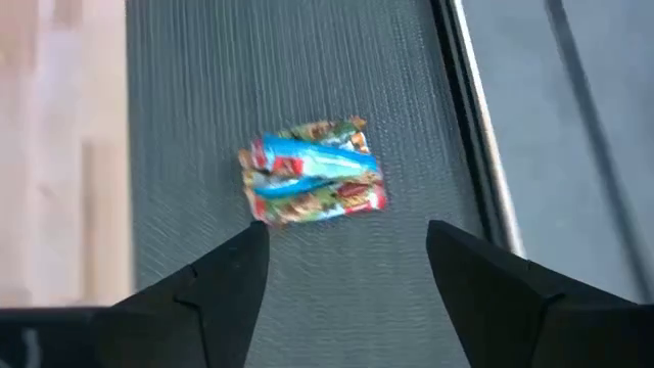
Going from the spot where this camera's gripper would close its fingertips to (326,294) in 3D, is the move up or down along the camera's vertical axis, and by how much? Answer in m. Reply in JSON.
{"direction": "down", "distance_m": 0.094}

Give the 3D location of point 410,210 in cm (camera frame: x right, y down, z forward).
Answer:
(9.1, 3.1, 35.5)

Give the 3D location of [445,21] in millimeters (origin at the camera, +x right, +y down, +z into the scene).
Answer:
(145, -191, 398)

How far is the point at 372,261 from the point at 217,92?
24.3 centimetres

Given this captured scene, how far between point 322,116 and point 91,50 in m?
0.26

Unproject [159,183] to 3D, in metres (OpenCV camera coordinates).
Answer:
(-0.165, 0.003, 0.332)

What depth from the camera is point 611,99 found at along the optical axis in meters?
1.25

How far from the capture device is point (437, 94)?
0.39m

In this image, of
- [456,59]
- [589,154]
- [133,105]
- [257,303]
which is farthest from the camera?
[589,154]

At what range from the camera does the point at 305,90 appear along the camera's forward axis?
1.220ft

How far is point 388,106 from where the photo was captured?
1.244 ft

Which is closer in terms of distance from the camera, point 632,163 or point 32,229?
point 32,229

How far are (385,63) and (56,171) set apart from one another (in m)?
0.36

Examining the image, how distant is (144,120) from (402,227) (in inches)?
11.47

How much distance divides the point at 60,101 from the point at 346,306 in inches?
14.09

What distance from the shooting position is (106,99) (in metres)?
0.34

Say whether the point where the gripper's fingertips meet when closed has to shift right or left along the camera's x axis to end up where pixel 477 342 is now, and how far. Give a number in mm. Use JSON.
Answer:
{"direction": "right", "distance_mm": 26}

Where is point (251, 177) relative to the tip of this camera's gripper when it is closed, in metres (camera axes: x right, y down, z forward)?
(-0.081, -0.022, 0.213)

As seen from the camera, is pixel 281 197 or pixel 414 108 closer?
pixel 281 197

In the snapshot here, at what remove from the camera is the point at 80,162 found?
1.078ft

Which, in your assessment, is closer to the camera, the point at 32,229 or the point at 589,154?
the point at 32,229

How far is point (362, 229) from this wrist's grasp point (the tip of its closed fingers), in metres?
0.24

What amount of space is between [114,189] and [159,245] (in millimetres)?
73

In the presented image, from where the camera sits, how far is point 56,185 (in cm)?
32.2

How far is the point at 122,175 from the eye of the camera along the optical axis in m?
0.33

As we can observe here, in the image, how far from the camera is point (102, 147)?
13.15 inches

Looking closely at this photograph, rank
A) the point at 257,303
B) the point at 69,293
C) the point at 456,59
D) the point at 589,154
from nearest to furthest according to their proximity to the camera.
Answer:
1. the point at 257,303
2. the point at 69,293
3. the point at 456,59
4. the point at 589,154
